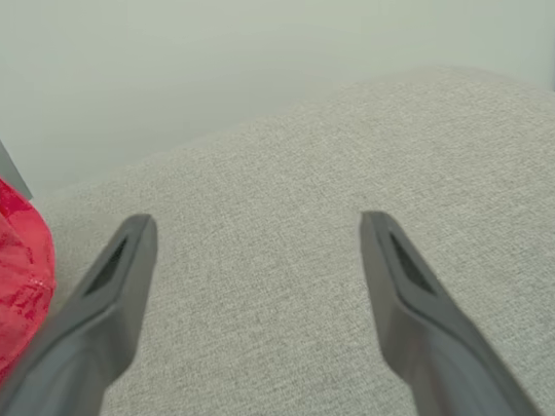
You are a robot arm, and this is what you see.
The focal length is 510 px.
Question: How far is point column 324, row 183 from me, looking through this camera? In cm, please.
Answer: 35.1 cm

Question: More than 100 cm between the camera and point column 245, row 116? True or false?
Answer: false

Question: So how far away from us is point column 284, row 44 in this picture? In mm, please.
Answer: 744 mm

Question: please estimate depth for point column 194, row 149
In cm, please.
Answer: 44.5 cm

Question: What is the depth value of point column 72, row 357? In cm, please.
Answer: 7.2 cm

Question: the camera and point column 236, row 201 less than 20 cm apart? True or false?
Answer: false

